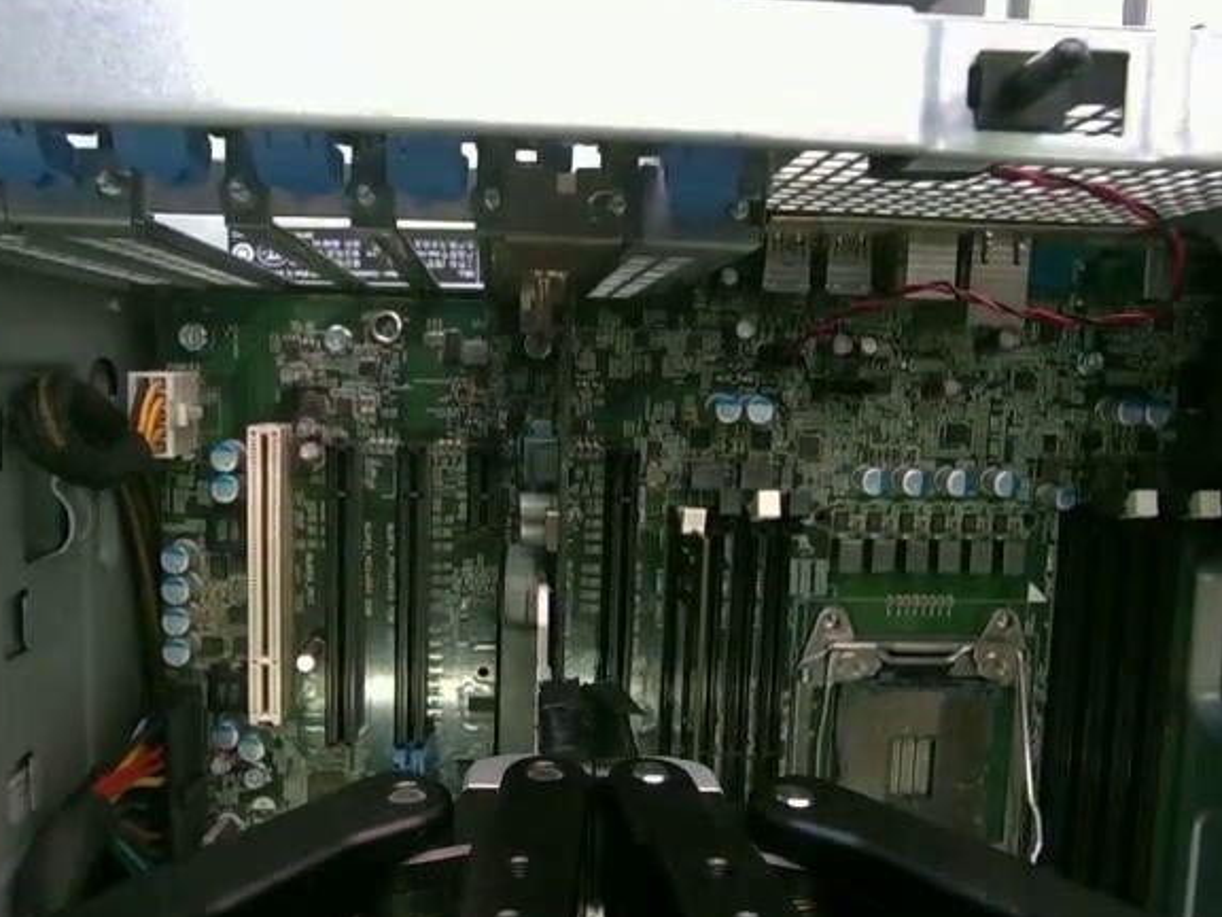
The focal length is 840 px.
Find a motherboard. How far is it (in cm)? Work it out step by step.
Pixel: (779, 523)
Edge pixels: (168, 543), (1054, 561)
Size in the image = sqrt((1054 - 168)^2 + (561 - 543)^2) = 886 px
Real size ≈ 27.1 cm
Distance = focal length * real size / size in the image = 840 * 27.1 / 886 = 25.7 cm
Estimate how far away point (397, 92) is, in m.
0.094
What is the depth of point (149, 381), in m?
0.220
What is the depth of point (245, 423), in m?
0.244
